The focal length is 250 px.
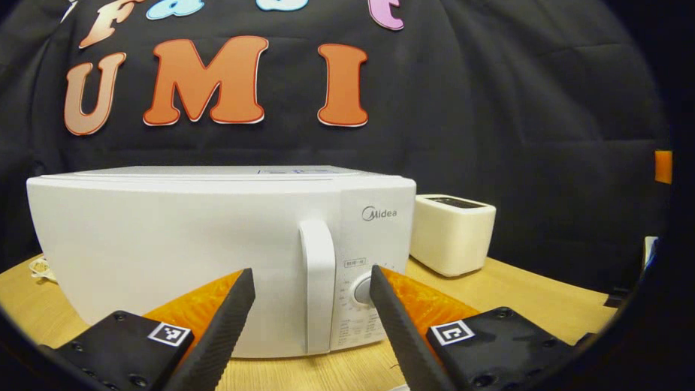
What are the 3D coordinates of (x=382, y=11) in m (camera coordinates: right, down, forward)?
(0.172, -0.766, 0.645)

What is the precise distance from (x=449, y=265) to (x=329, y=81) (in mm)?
619

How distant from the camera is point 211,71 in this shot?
0.515m

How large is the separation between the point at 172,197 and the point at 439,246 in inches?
17.36

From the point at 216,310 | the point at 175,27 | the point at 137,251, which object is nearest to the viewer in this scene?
the point at 216,310

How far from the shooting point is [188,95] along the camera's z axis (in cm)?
50.9

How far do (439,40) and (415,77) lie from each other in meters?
0.256

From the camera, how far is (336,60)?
62.0 centimetres

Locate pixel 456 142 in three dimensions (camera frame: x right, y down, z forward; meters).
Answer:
(0.378, -0.192, 0.744)

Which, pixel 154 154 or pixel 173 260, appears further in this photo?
pixel 154 154

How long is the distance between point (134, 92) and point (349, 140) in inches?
27.63

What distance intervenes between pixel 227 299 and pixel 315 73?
693 mm

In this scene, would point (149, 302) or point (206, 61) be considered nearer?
point (149, 302)

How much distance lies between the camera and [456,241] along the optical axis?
0.405 m

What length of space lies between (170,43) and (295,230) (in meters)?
0.791

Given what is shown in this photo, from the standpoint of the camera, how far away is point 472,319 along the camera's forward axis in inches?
3.20

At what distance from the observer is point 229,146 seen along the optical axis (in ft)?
1.912

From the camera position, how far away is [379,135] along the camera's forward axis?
0.703 m

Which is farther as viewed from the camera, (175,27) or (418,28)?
(418,28)

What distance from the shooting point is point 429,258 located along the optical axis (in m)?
0.462

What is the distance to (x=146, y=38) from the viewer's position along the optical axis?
15.86 inches

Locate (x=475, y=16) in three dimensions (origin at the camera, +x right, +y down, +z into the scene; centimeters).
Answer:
(56.5, -75.9, 59.4)

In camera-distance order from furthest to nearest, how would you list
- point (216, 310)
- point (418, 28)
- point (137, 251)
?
1. point (418, 28)
2. point (137, 251)
3. point (216, 310)
